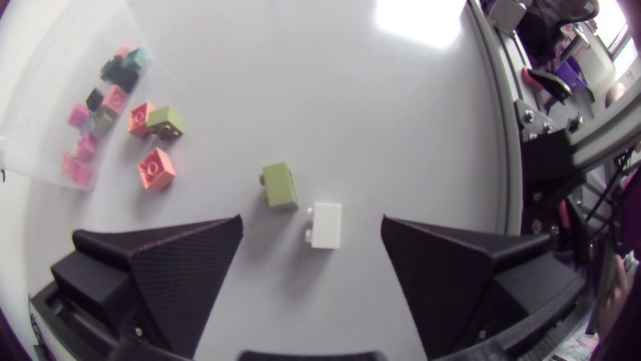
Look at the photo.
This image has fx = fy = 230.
The real width of the lime-green studded brick near x=276, y=179 is roughly 0.02m.
The estimated depth of the pink brick near x=156, y=170 from the camera is 0.19m.
The estimated distance from the lime-green studded brick near x=276, y=179 to the pink brick near x=156, y=170 is 0.13m.
Relative to the camera, the lime-green studded brick near x=276, y=179 sits at a depth of 0.17m.
At its longest, the lime-green studded brick near x=276, y=179 measures roughly 0.03m.
